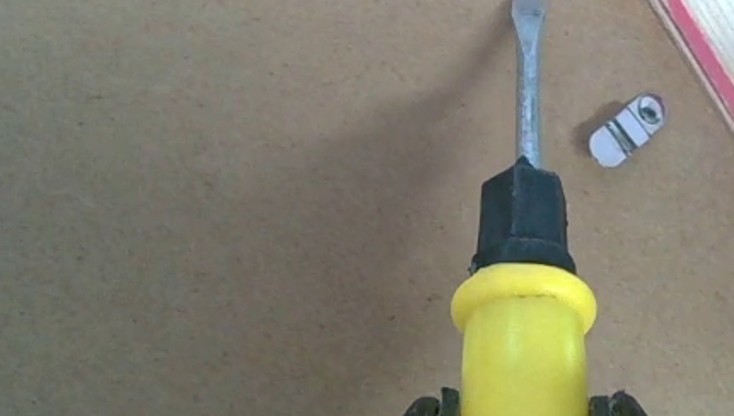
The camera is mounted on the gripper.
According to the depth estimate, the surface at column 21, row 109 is 131 millimetres from the camera.
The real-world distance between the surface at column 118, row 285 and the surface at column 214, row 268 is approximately 15 millimetres.
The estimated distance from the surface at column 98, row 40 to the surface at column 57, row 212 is 30 millimetres.
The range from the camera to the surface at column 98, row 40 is 133 millimetres.
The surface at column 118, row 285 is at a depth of 128 millimetres.
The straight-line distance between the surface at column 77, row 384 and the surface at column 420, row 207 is 61 millimetres.
